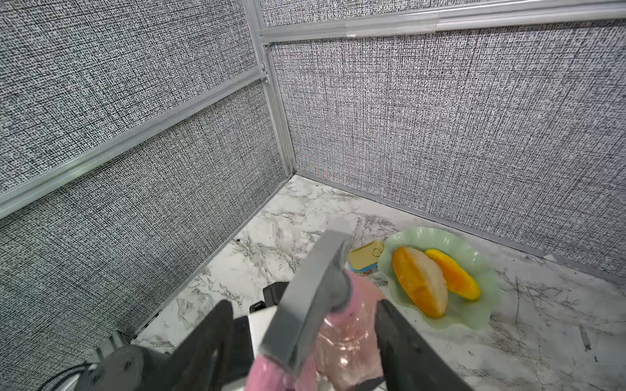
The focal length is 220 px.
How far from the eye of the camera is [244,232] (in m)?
0.750

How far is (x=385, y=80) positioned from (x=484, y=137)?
0.249 meters

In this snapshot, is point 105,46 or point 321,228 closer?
point 105,46

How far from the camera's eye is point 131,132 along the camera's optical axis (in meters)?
0.490

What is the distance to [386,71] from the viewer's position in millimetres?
524

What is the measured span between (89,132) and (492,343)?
90.0cm

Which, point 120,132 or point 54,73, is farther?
point 120,132

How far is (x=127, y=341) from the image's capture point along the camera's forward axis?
57.4cm

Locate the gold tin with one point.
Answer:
(367,258)

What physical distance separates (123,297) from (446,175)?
89.9 centimetres

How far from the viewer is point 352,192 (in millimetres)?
800

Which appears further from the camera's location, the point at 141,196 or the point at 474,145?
the point at 141,196

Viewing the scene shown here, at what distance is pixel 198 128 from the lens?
0.616 meters

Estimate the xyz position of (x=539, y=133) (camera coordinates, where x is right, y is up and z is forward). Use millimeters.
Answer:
(449, 101, 417)

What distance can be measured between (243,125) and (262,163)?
0.161 m

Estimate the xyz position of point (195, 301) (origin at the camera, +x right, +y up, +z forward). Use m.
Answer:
(-0.304, -0.287, 0.604)

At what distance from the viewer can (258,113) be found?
2.522 feet

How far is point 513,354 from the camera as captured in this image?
0.415 m
